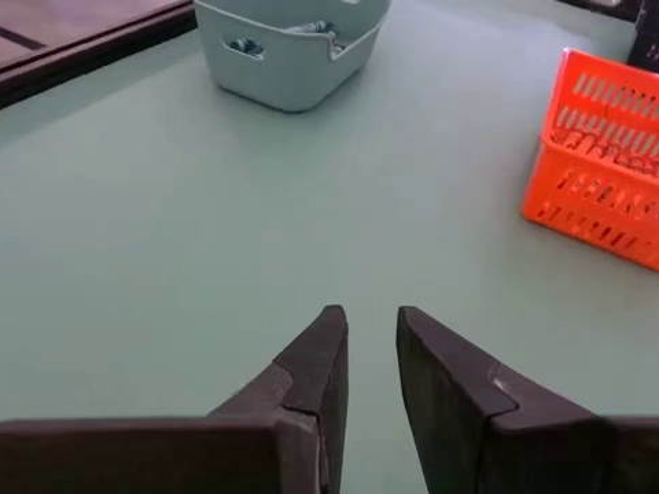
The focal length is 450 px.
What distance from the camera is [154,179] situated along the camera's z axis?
275mm

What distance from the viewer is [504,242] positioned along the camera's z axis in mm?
268

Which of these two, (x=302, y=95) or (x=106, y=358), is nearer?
(x=106, y=358)

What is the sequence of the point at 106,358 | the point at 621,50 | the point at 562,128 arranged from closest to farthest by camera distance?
1. the point at 106,358
2. the point at 562,128
3. the point at 621,50

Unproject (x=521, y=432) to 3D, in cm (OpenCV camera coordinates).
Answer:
(2.2, 2.1, 5.0)

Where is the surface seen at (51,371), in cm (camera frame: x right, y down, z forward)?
(-12.1, 5.4, 19.2)

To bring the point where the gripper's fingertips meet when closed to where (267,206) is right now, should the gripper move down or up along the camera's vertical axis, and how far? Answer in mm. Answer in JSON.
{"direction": "up", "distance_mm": 44}

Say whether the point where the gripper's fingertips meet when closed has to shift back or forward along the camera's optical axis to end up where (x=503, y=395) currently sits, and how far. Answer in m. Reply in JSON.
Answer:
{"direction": "back", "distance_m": 0.046}

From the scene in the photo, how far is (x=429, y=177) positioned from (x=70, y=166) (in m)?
0.230

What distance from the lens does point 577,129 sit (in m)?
0.345

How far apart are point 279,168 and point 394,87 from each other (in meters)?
0.150

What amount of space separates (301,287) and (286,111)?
6.05 inches

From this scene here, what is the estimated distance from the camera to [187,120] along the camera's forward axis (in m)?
0.314

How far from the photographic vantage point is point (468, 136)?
1.112 ft

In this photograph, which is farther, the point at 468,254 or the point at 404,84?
the point at 404,84

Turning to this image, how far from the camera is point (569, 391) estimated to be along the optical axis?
205mm

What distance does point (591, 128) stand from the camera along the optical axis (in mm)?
343

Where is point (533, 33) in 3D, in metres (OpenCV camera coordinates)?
(0.232, -0.243, 0.503)

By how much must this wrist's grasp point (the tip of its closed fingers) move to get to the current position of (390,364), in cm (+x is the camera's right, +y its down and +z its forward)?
(1.8, 3.5, 9.8)

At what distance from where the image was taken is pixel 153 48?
37.5cm

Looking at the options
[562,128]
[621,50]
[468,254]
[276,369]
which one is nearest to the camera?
[276,369]

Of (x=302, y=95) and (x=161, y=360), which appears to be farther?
(x=302, y=95)

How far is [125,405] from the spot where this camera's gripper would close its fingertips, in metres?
0.132

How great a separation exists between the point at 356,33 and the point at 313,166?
0.554ft

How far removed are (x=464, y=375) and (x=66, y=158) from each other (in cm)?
29.0

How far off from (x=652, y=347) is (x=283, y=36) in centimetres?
27.0

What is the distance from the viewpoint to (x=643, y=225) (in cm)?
23.9
